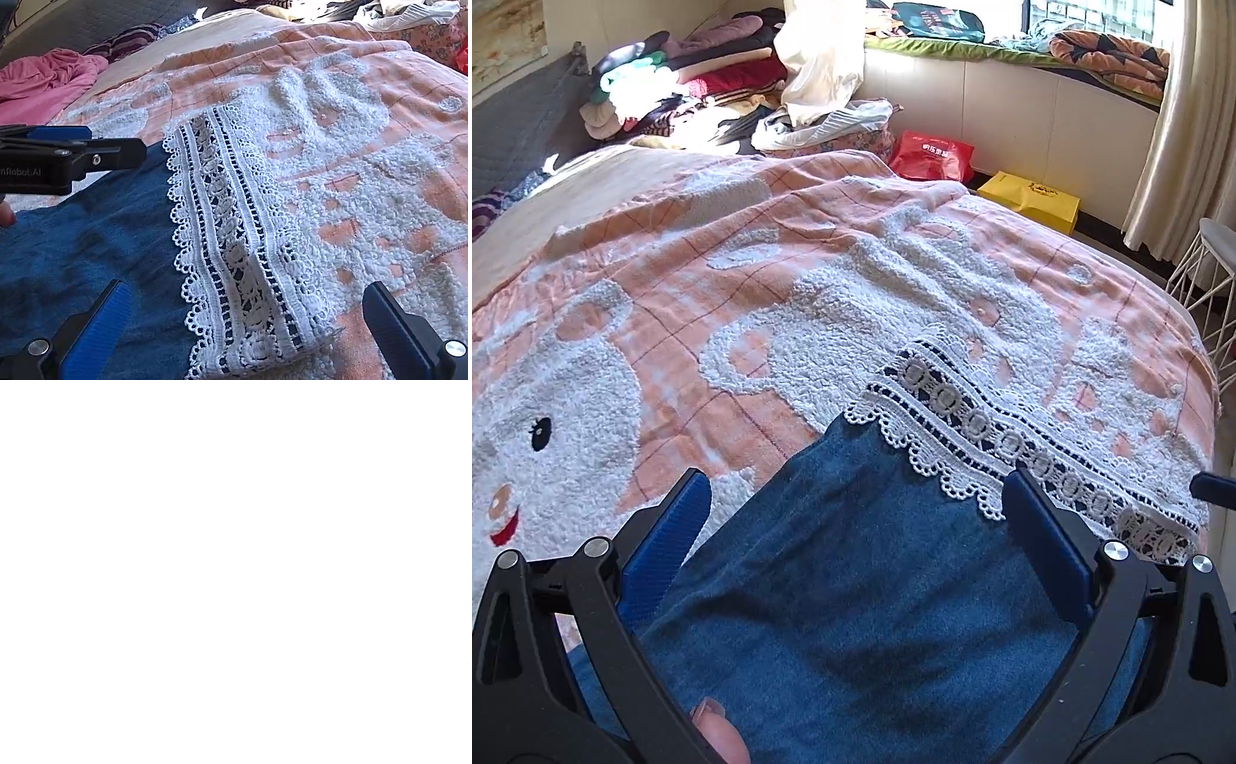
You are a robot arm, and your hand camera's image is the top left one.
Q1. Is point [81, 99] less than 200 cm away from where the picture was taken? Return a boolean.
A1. true

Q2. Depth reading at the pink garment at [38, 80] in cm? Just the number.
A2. 91.3

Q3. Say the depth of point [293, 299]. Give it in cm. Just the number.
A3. 11.2

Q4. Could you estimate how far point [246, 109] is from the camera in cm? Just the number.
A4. 29.6

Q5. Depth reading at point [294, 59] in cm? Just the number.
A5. 39.4

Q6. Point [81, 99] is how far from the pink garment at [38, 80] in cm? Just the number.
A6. 22.3

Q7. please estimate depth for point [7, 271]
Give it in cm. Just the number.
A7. 21.6

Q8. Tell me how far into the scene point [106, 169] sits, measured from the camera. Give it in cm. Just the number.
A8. 16.5

